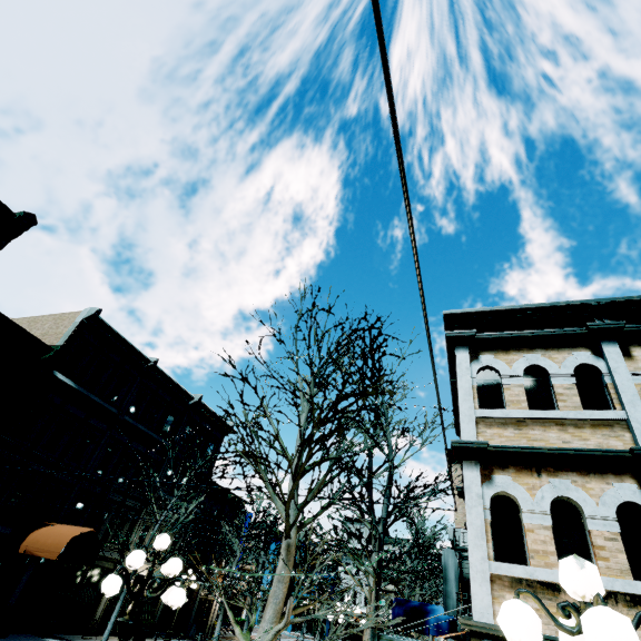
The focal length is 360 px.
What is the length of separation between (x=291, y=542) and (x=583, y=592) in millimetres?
5642

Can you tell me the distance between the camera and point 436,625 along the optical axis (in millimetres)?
18036

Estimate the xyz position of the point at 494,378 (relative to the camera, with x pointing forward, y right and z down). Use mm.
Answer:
(8154, 4087, 1382)

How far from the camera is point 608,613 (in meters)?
1.73

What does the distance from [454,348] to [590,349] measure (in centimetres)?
286

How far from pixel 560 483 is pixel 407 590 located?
21.0m

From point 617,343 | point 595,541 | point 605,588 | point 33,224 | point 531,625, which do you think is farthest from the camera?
point 33,224

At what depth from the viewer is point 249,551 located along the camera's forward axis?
1039 inches

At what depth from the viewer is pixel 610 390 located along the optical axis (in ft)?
23.0

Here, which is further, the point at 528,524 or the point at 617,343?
the point at 617,343

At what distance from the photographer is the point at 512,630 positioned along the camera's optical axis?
6.74ft

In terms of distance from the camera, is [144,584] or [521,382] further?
[521,382]

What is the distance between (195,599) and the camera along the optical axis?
2686cm

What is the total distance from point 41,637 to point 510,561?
22.6m

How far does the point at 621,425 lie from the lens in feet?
21.5

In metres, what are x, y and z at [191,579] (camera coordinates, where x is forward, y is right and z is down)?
(20.71, -7.46, 15.14)

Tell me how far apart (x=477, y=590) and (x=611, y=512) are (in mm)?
2625

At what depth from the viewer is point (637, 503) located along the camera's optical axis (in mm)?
5752

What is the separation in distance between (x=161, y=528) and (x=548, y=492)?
1013 inches

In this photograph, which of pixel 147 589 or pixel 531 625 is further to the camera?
pixel 147 589

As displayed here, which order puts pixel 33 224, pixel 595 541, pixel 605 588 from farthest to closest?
pixel 33 224 → pixel 595 541 → pixel 605 588

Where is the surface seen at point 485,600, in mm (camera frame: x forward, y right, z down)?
(5478, 2642, 4470)

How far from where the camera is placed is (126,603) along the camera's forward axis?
21378mm
